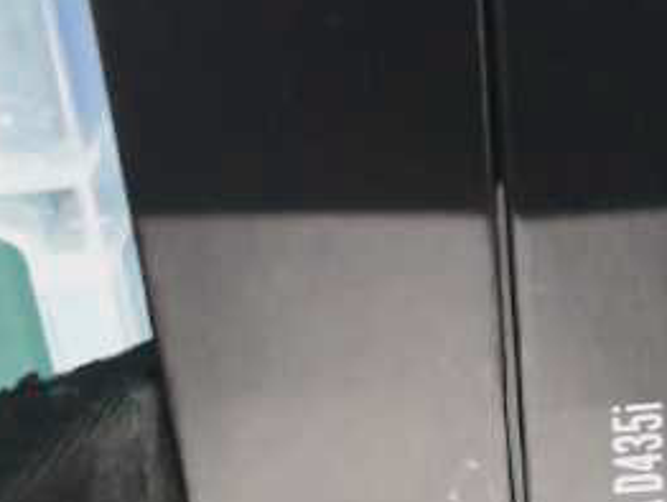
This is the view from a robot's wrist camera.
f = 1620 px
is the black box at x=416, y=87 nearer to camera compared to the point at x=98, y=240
Yes.
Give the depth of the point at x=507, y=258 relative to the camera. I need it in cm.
14.0 centimeters.
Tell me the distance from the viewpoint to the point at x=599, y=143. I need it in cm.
13.5 centimeters.
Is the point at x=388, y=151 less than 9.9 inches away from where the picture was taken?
Yes.
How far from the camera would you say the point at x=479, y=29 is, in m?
0.131 meters.
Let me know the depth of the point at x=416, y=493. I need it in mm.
152 millimeters.
